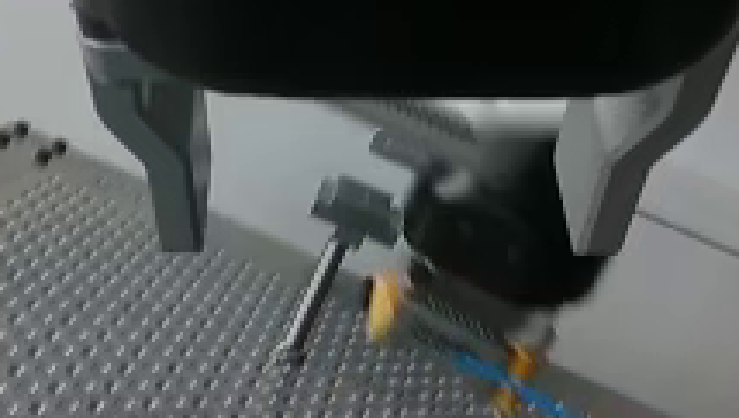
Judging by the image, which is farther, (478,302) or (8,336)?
(8,336)

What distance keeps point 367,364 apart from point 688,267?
2.133 feet

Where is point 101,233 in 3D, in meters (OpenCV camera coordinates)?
(-0.165, 0.015, 0.640)

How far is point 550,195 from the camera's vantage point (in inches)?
13.54

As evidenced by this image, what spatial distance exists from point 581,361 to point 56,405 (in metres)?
0.86

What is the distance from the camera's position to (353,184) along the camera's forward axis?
54.4cm

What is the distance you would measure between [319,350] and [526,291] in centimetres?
28.2

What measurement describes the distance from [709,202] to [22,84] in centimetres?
83.0

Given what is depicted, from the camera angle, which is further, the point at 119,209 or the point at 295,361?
the point at 119,209

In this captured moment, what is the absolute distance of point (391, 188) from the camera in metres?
1.19

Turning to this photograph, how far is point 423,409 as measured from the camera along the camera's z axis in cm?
60.5

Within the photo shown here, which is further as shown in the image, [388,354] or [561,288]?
[388,354]

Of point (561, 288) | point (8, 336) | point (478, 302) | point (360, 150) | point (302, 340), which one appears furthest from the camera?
point (360, 150)

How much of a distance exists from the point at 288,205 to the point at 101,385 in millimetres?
723

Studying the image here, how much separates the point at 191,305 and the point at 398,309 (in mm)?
245

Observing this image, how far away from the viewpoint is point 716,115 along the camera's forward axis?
4.484ft

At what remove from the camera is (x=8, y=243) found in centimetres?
57.9

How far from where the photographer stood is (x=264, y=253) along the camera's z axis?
0.71 meters

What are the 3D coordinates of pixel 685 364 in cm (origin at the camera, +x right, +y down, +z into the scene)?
(35.5, 17.4, 121.1)

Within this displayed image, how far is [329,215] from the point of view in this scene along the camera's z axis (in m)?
0.52

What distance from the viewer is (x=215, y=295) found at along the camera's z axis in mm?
626

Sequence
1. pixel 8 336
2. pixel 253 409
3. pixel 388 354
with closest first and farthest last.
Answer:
pixel 8 336 < pixel 253 409 < pixel 388 354

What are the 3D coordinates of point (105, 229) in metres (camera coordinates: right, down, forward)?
(-0.164, 0.013, 0.645)
